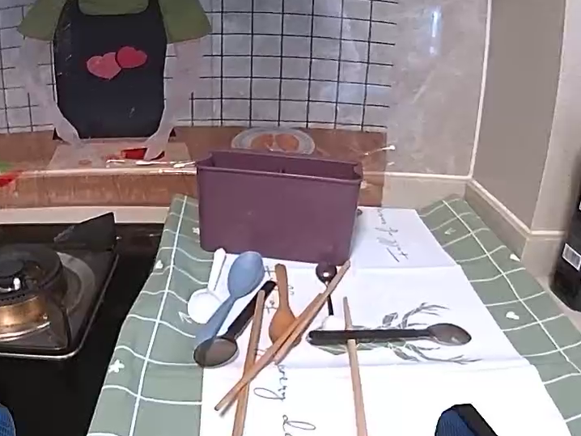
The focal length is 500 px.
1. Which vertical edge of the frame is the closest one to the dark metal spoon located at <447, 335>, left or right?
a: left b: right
b
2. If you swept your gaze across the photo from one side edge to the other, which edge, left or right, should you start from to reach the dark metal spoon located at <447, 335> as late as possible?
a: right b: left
b
